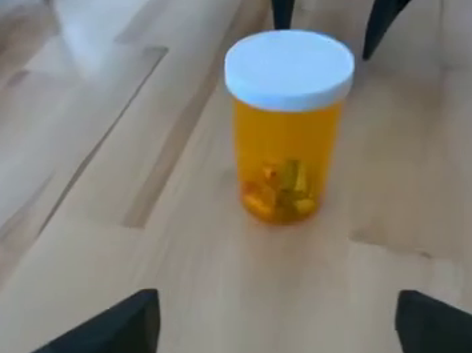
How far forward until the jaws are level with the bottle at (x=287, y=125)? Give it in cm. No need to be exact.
The bottle at (x=287, y=125) is 5 cm ahead.
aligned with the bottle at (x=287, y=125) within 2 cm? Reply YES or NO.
NO
